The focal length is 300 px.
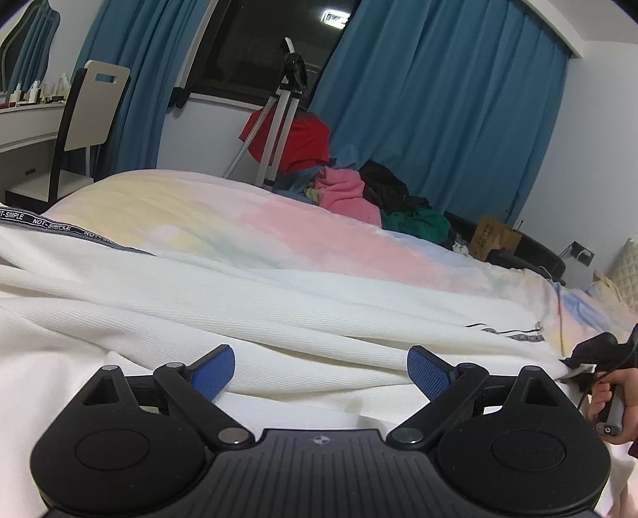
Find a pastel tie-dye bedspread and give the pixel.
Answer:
(319, 231)

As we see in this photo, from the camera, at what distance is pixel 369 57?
127.9 cm

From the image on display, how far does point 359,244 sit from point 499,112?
1.787 m

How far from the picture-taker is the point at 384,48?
126.2 cm

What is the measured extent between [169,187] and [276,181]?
1.006 m

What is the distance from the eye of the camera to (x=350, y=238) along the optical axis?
53.7 cm

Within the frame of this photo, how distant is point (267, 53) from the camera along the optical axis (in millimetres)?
1355

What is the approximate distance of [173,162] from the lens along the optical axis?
4.893ft

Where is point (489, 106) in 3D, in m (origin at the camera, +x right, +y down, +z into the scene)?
(1.082, -1.101, 1.489)

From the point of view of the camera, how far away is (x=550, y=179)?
1610 mm

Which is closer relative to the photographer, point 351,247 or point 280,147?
point 351,247

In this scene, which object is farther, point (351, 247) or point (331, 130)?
point (331, 130)

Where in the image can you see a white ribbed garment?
[239,311]

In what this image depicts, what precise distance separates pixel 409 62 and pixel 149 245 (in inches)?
66.32

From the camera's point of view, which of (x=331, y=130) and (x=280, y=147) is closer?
(x=280, y=147)

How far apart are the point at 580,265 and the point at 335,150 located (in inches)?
63.80

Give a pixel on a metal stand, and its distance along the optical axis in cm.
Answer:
(279, 112), 96.3 cm

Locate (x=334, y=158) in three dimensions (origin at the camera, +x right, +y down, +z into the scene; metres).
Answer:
(0.062, -0.626, 1.506)

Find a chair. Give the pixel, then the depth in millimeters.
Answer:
(92,116), 764 millimeters

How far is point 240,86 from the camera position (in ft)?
4.689

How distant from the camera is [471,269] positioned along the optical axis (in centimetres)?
66.6
